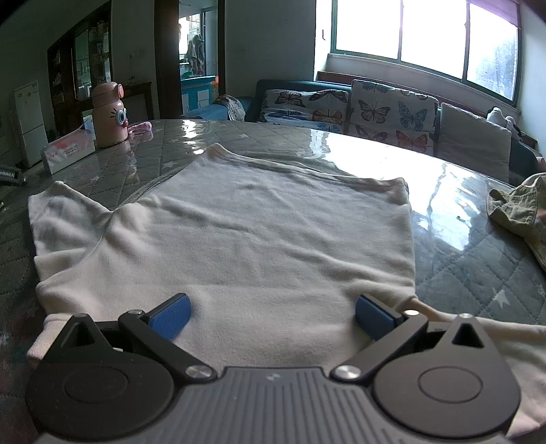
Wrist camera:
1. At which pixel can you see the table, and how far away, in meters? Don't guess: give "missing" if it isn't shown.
(460, 259), 0.19 meters
